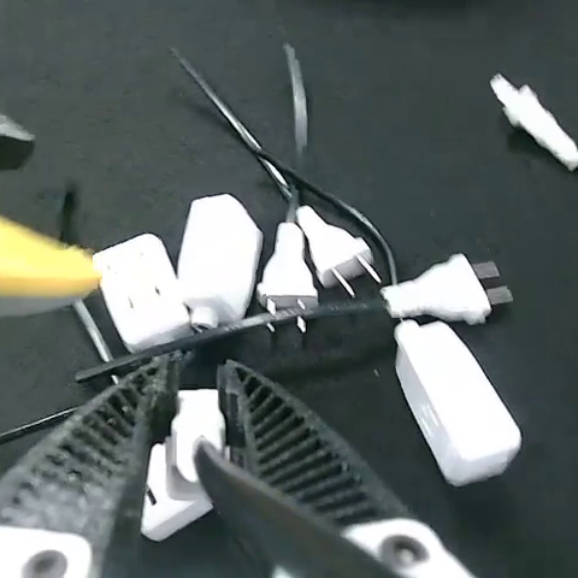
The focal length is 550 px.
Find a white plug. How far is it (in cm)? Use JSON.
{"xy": [471, 432], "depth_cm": 17.2}
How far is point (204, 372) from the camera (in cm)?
22.0
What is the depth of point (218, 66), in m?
0.307
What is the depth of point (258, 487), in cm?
8.6
